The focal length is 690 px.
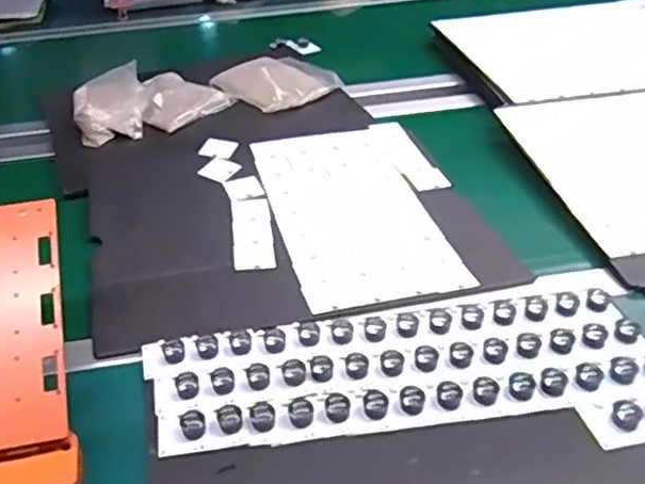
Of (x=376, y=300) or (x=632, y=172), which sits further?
(x=632, y=172)

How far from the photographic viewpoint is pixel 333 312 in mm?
753

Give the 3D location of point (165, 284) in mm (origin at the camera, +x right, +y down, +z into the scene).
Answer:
(-179, 48, 774)

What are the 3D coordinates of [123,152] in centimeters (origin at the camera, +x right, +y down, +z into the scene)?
(-30.5, -13.5, 101.1)

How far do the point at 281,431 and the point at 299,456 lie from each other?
0.091 ft

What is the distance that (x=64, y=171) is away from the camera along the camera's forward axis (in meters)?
0.993

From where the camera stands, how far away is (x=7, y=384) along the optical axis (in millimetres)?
576

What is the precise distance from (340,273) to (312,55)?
655mm

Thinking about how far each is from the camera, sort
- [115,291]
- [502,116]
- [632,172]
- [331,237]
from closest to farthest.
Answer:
[115,291] < [331,237] < [632,172] < [502,116]

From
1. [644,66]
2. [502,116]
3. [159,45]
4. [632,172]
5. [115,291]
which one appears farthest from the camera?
[159,45]

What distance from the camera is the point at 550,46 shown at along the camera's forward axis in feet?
4.122

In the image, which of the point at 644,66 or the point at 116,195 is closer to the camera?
the point at 116,195

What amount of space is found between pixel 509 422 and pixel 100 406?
37.0 cm

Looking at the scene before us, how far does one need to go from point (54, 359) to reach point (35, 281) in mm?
80

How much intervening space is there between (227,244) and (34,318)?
0.909ft

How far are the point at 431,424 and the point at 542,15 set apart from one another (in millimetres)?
934

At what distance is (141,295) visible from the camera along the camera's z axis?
75.9 centimetres

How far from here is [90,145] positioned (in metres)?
1.002

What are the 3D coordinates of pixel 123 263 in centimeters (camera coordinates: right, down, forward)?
(-23.6, 2.6, 79.5)

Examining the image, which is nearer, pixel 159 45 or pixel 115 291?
pixel 115 291

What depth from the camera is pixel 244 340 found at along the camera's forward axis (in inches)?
27.58

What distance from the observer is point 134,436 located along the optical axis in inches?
24.43

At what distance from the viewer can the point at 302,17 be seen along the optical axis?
1.471 metres
